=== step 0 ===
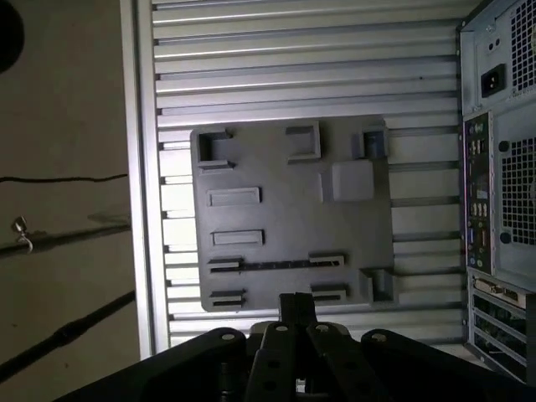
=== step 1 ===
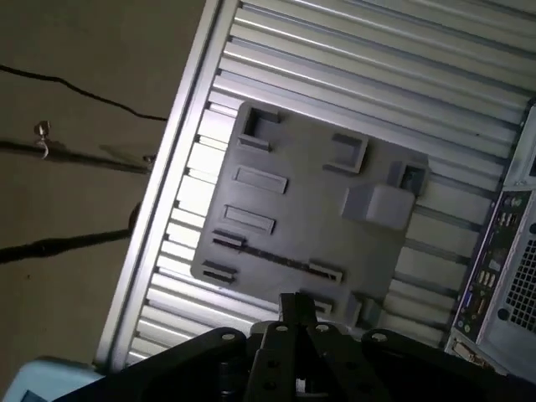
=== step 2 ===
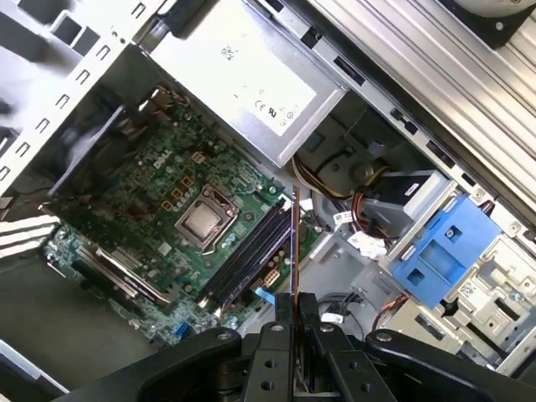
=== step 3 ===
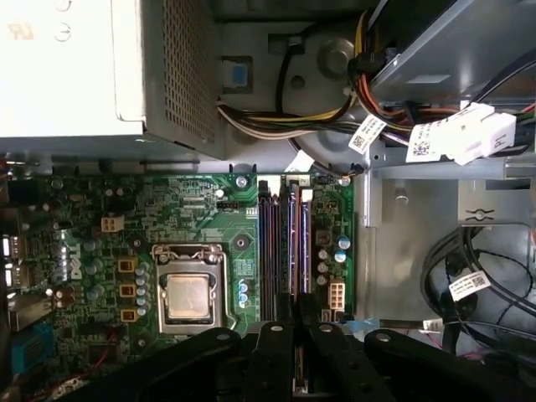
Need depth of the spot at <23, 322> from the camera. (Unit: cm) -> 22.6 cm
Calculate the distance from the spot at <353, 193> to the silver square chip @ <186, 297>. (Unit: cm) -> 14.1 cm
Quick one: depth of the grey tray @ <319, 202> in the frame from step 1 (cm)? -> 36.5 cm
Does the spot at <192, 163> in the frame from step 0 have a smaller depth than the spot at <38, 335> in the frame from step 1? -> Yes
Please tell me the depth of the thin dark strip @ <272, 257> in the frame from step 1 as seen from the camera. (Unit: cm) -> 36.7 cm
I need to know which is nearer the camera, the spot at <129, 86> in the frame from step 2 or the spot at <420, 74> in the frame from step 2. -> The spot at <129, 86> in the frame from step 2
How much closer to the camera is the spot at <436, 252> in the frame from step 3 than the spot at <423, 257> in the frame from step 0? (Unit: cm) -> 12.1 cm
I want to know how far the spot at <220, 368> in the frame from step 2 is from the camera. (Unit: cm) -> 10.3 cm
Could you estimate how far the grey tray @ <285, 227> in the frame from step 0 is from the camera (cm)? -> 36.7 cm
